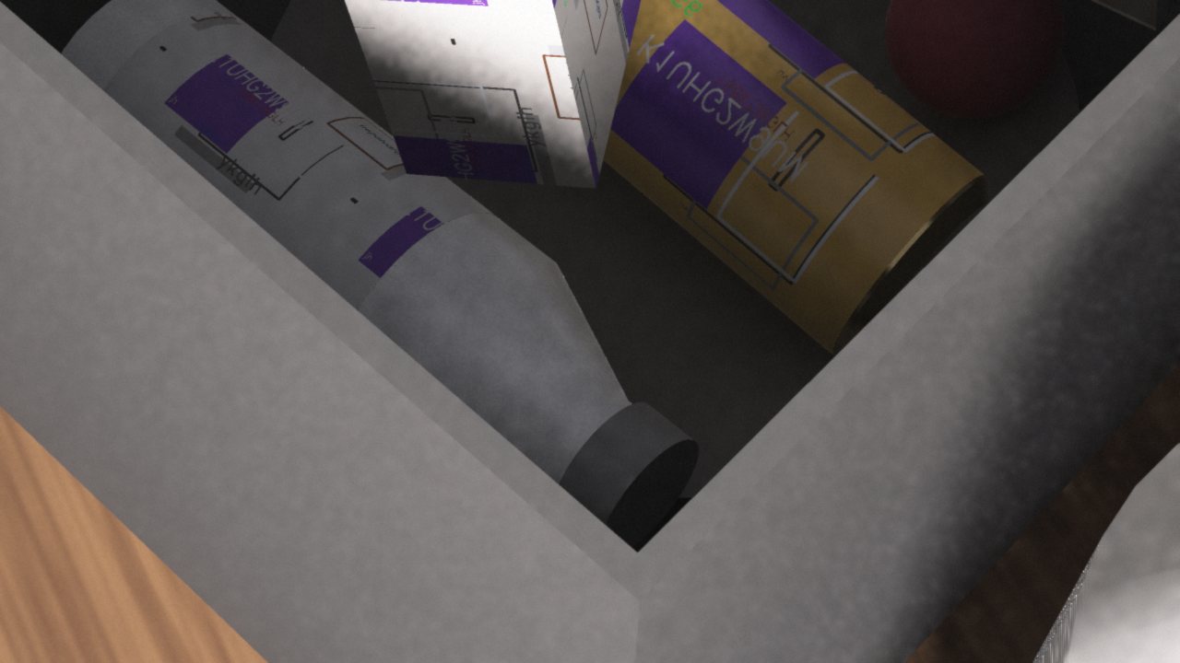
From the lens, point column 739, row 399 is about 0.505 meters away.
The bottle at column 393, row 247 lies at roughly 0.446 meters from the camera.
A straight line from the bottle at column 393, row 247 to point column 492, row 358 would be 0.032 meters long.
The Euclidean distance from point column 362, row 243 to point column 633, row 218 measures 0.106 meters.
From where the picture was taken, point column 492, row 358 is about 0.438 meters away.
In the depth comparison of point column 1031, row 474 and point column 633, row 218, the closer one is point column 1031, row 474.
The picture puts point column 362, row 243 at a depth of 0.447 meters.
